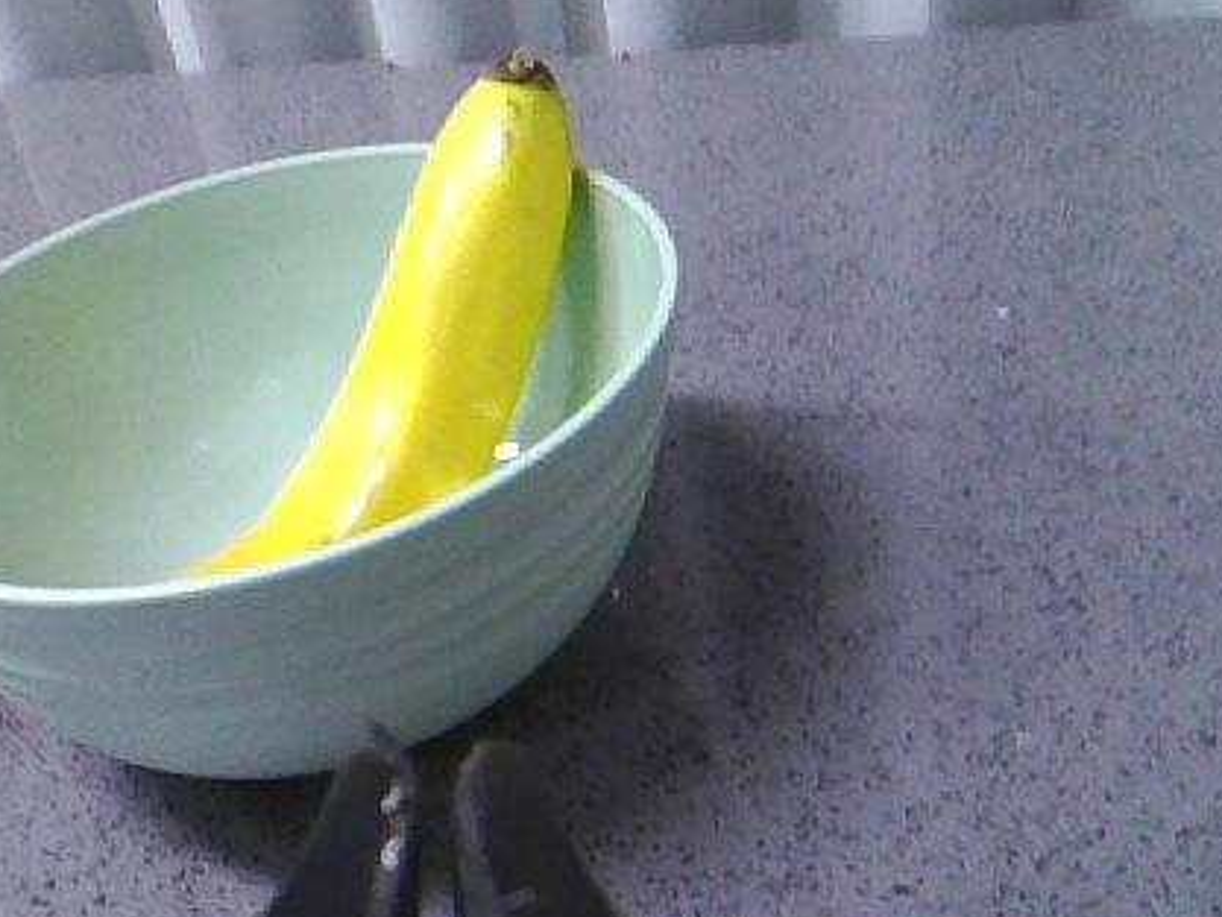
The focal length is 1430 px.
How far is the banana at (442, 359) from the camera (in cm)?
37.0
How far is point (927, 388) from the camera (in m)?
0.43
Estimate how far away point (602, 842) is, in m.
0.31
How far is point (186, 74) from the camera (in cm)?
85.0
